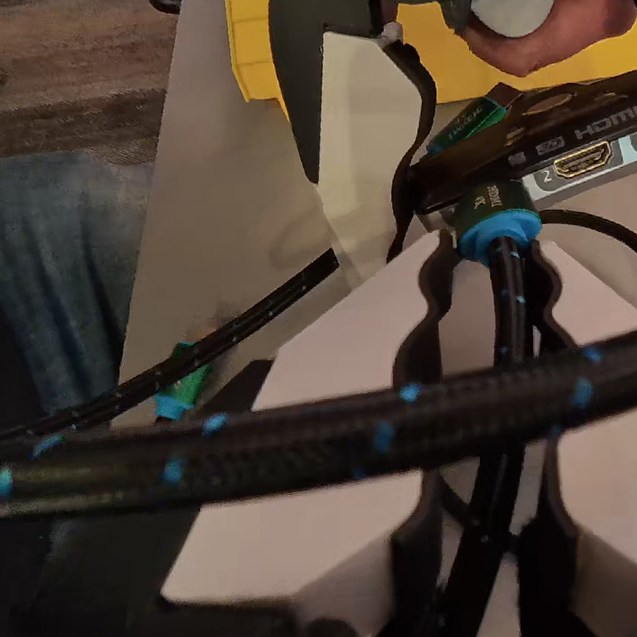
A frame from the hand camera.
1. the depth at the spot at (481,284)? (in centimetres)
31.5
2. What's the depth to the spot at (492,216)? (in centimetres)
13.7
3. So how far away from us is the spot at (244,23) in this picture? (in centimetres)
35.1
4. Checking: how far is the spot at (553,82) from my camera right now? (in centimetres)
37.1
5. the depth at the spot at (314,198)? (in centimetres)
37.6
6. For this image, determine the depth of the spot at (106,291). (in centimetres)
41.7
